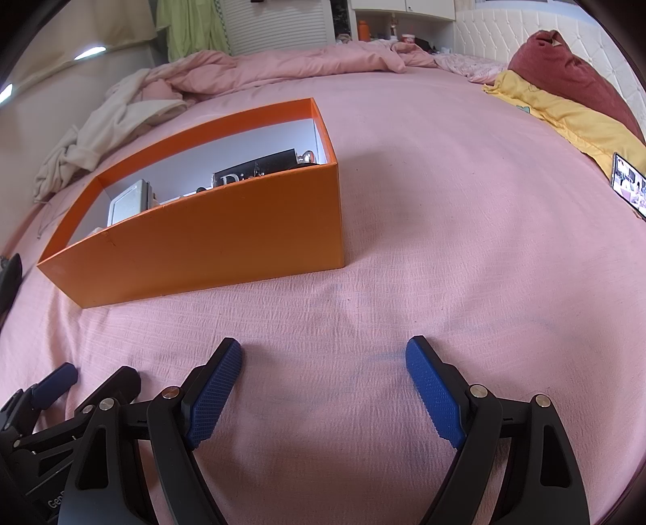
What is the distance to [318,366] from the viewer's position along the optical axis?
104 mm

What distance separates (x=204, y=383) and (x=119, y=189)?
250 millimetres

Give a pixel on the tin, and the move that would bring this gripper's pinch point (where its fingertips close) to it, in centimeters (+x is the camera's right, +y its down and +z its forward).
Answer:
[127, 204], offset (-14.4, -8.9, 0.8)

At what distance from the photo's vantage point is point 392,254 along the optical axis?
0.447ft

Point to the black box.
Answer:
(259, 170)

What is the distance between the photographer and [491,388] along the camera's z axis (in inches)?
3.21

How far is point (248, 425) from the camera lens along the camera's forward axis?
0.090 meters

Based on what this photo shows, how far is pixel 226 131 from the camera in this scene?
0.180m

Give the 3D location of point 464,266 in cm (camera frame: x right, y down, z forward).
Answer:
(7.9, -0.5, 12.3)

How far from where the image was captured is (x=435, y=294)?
0.381 ft

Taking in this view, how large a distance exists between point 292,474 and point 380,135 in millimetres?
300

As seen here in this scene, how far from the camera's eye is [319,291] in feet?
0.419

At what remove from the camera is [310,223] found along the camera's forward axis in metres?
0.115

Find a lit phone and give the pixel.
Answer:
(630, 184)

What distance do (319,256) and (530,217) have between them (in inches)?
6.52

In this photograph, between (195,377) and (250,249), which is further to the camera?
(250,249)

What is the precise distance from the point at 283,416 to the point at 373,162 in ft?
0.675

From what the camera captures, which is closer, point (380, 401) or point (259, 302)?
point (380, 401)

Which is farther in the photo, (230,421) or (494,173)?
(494,173)

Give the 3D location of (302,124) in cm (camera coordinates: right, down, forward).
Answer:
(-1.6, -12.6, 18.2)
